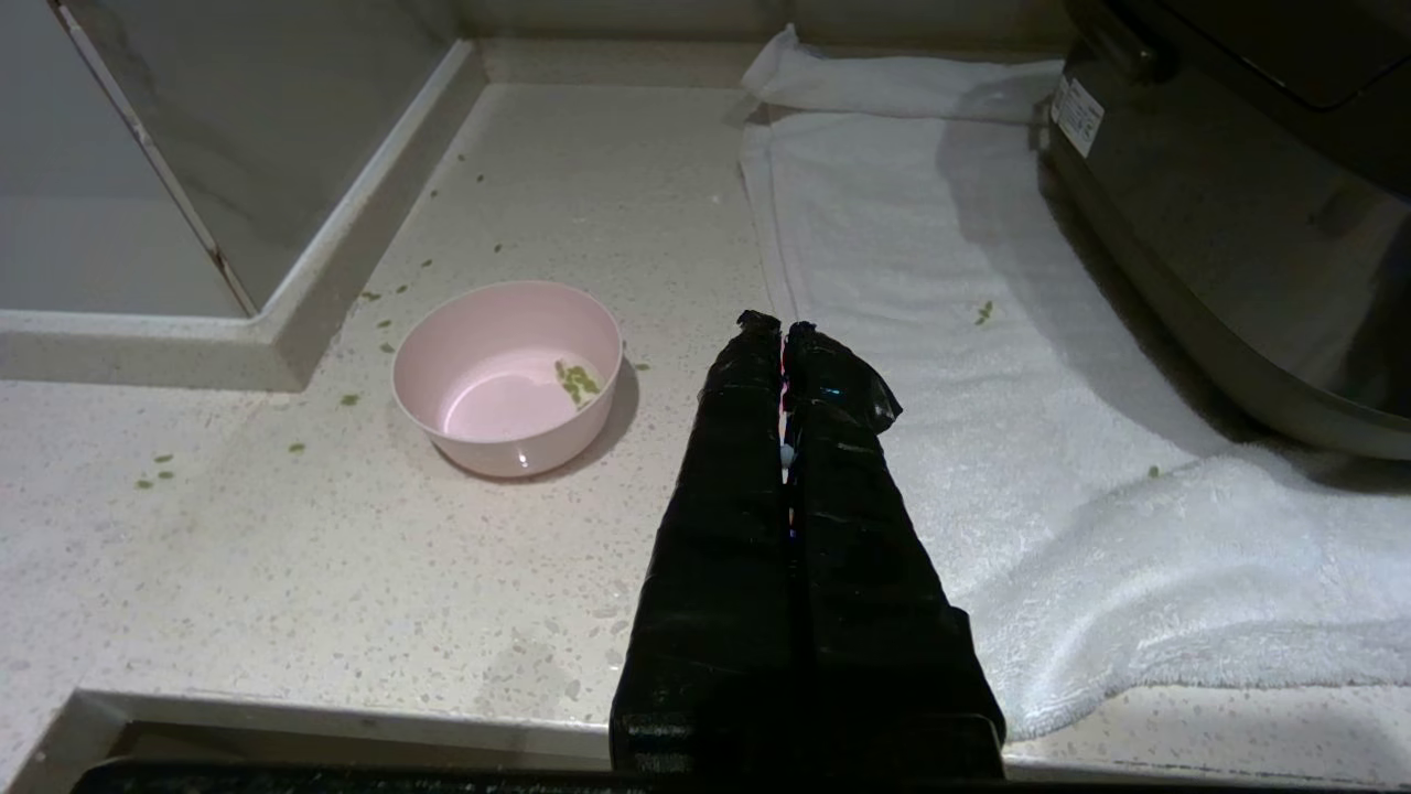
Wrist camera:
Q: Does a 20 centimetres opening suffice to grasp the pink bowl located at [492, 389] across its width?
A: yes
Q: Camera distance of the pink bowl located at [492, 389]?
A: 0.413 metres
